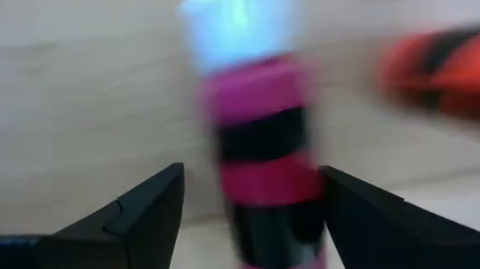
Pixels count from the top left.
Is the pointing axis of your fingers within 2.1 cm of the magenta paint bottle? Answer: No.
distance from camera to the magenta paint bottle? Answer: 9.4 cm.
